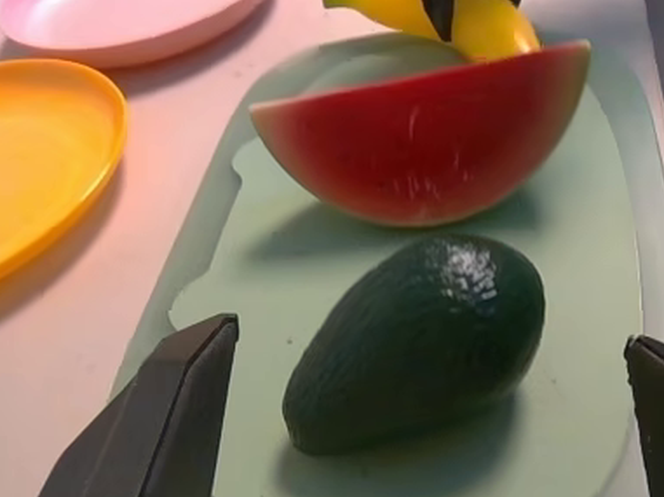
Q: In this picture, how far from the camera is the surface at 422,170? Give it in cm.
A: That's 27.6 centimeters.
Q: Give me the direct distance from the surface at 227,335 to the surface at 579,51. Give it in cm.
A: The distance is about 20.1 centimeters.
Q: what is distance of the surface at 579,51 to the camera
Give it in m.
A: I'd estimate 0.260 meters.
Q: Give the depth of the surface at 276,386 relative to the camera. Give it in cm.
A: Somewhere near 24.5 centimeters.
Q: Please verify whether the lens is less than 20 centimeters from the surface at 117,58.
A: nope
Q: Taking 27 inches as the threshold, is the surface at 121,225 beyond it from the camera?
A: nope
